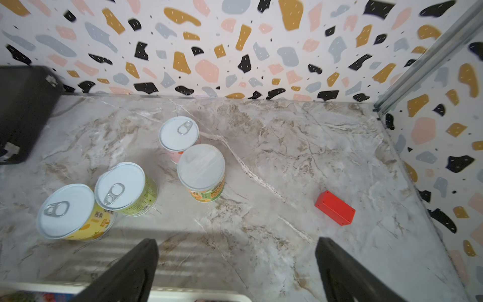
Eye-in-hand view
Question: Teleop check — nudging the hand 9.6 in forward, would it still be short of the small red block? Answer yes or no.
Answer: no

Question: Does the end effector need a leftward or rightward shift to align with the small red block?
Answer: right

